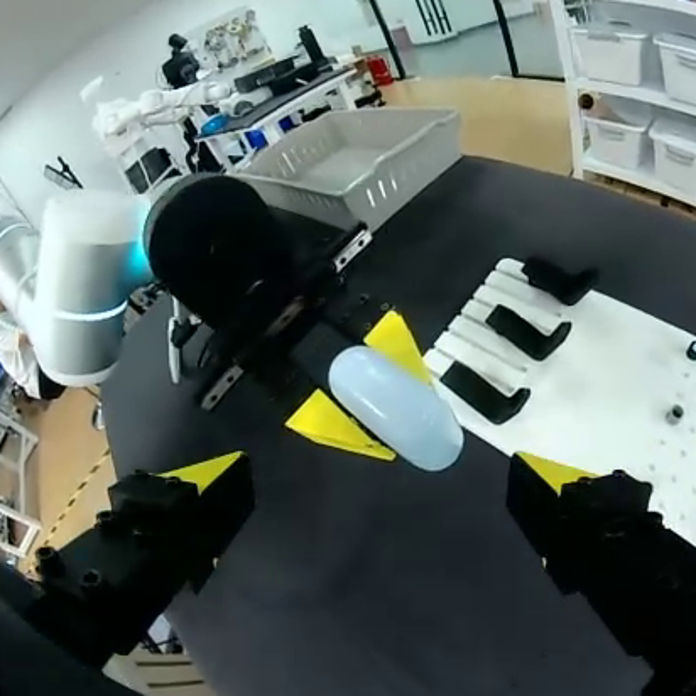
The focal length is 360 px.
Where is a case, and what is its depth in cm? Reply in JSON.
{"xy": [397, 411], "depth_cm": 11.1}
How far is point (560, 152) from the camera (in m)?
1.74
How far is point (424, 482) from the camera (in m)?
0.24
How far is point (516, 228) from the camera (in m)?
0.36
